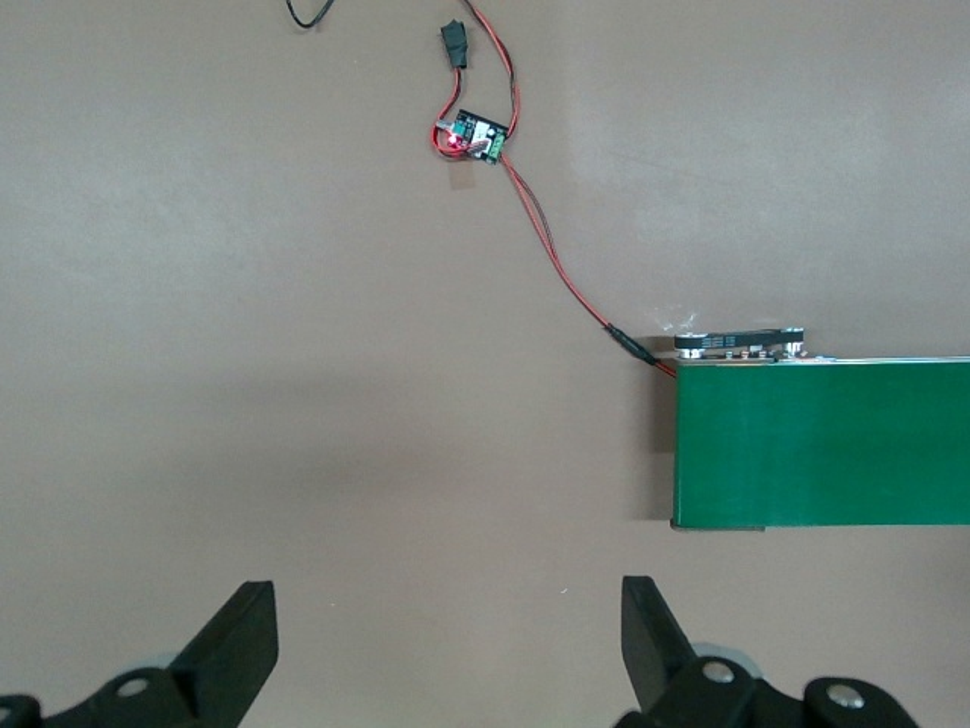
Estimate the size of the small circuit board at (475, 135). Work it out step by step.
Actual span ~ 5.0 cm
Edges: (450, 126), (501, 146)
Span in the image = sqrt((501 - 450)**2 + (146 - 126)**2) = 55 px
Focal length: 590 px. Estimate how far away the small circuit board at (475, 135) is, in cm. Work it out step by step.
Depth = focal length * actual span / span in the image = 590 * 5.0 / 55 = 53.6 cm
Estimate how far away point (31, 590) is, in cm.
64.8
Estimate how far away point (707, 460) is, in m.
0.521
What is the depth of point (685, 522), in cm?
53.1
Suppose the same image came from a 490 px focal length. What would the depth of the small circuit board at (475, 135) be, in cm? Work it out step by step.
Depth = focal length * actual span / span in the image = 490 * 5.0 / 55 = 44.5 cm
